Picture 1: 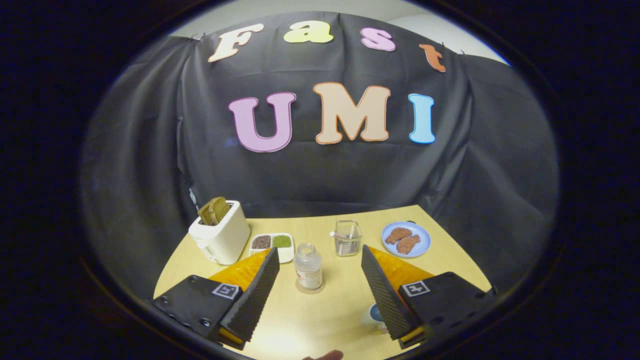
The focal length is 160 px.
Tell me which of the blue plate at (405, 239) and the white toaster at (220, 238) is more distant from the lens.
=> The blue plate.
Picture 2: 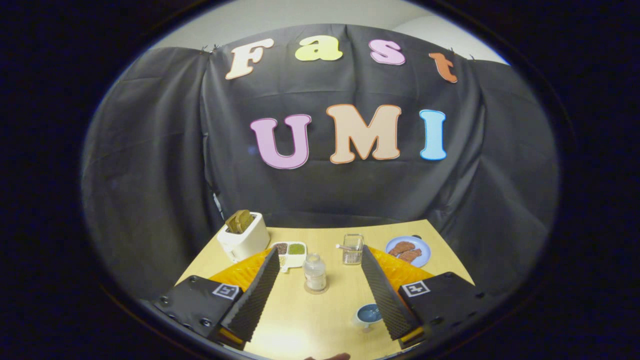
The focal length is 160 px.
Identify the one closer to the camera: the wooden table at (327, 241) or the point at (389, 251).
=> The point at (389, 251).
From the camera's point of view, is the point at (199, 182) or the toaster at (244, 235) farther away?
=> The point at (199, 182).
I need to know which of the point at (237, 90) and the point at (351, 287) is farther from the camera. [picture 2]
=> The point at (237, 90).
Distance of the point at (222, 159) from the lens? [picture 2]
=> 75.8 cm.
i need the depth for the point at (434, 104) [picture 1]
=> 62.7 cm.
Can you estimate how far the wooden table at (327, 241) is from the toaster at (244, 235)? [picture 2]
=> 34.2 cm.
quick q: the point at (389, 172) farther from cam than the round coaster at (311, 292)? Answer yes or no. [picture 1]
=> Yes.
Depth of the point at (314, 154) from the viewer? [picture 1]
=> 70.3 cm.
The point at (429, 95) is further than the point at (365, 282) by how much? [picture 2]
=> 14.1 cm.
